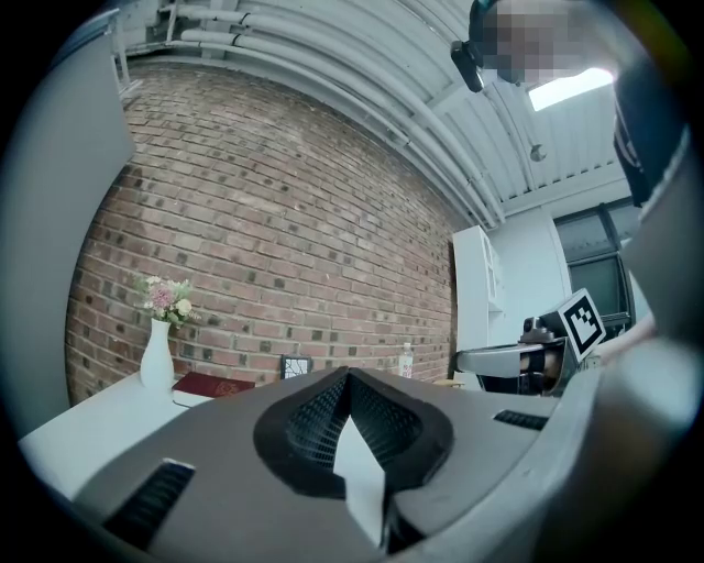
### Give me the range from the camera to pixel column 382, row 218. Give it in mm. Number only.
975

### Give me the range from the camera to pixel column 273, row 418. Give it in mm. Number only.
45

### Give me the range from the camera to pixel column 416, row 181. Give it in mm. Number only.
1342

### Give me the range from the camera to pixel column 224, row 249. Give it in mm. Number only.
505

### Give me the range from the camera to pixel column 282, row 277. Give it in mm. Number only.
608

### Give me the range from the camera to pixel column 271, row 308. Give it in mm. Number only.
568

